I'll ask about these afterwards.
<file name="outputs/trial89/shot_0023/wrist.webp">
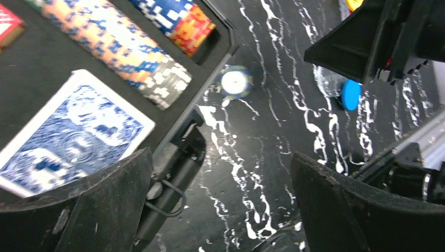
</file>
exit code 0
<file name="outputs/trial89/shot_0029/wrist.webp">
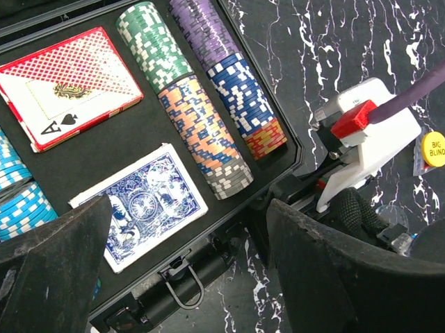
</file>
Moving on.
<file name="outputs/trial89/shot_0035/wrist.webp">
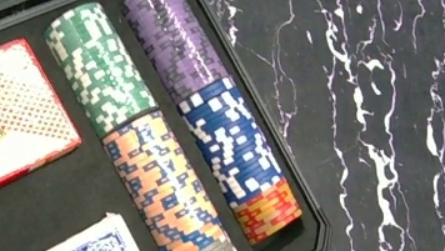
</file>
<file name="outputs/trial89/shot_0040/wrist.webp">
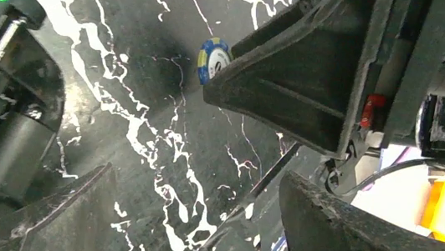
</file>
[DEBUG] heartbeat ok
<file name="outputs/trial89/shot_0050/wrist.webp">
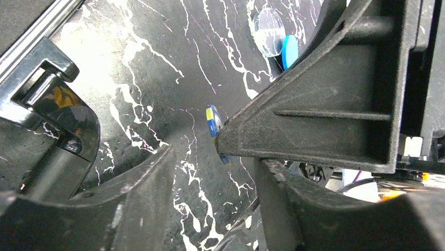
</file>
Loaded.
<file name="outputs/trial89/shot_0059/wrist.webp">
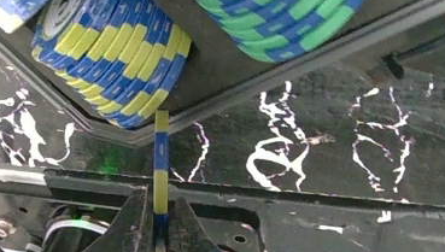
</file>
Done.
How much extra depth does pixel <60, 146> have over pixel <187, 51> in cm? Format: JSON {"value_cm": 13.3}
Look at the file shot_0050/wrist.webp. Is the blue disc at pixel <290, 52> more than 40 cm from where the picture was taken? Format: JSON {"value": false}
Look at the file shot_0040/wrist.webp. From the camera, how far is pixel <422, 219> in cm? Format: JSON {"value_cm": 69.9}
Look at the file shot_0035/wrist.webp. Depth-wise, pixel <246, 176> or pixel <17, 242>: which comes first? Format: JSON {"value": "pixel <17, 242>"}
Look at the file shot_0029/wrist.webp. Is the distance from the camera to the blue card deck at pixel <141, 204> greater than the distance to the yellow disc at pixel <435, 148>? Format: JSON {"value": false}
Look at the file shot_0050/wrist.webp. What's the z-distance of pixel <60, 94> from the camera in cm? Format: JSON {"value_cm": 10.5}
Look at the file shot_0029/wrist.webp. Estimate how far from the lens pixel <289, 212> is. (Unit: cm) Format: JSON {"value_cm": 12.4}
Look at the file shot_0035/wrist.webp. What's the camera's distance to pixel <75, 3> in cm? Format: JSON {"value_cm": 31.0}
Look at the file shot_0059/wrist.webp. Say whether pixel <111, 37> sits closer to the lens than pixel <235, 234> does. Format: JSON {"value": true}
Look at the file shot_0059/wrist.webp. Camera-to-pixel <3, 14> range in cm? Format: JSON {"value_cm": 12.3}
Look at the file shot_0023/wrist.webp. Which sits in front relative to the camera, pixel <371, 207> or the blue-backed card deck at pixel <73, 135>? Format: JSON {"value": "pixel <371, 207>"}
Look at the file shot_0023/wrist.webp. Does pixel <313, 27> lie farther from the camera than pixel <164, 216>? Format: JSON {"value": true}
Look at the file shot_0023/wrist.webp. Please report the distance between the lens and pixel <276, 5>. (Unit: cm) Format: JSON {"value_cm": 32.1}
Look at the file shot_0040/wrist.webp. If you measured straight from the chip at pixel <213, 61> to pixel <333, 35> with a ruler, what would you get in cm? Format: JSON {"value_cm": 7.8}
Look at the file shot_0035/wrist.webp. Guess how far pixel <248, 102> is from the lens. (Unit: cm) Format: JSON {"value_cm": 35.0}
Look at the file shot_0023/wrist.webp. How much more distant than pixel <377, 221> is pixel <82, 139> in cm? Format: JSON {"value_cm": 10.7}
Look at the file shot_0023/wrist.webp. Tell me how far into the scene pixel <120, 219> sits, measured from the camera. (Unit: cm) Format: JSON {"value_cm": 10.4}
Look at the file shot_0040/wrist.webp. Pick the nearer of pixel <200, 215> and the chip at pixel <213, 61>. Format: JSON {"value": "chip at pixel <213, 61>"}
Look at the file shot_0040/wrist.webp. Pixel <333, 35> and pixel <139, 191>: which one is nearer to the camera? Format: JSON {"value": "pixel <333, 35>"}
